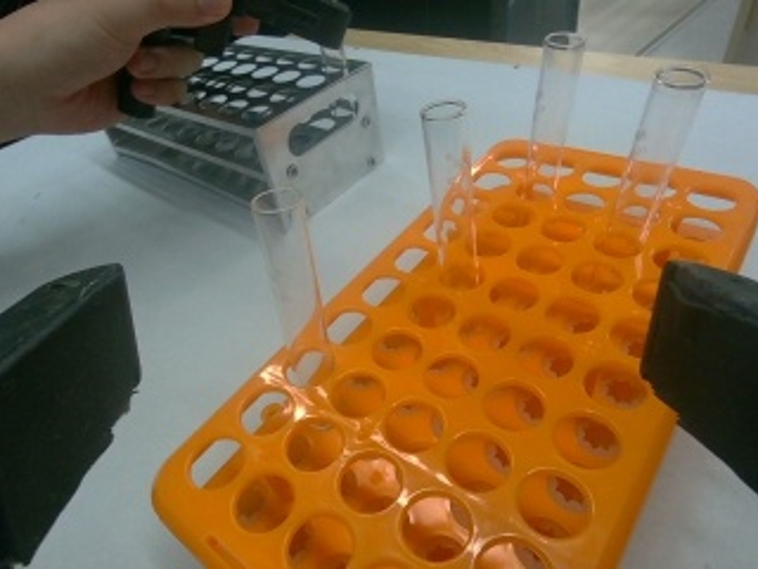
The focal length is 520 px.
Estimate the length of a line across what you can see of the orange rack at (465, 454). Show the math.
True size ≈ 13.1 cm
Opposite edges: (370, 263), (629, 530)
Size in the image = sqrt((629 - 370)^2 + (530 - 263)^2) = 372 px
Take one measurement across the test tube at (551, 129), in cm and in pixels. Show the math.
True size ≈ 7.0 cm
Opposite edges: (542, 192), (565, 33)
Size in the image = sqrt((565 - 542)^2 + (192 - 33)^2) = 161 px
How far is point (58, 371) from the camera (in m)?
0.07
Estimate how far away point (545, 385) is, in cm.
16.3
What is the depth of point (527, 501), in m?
0.14
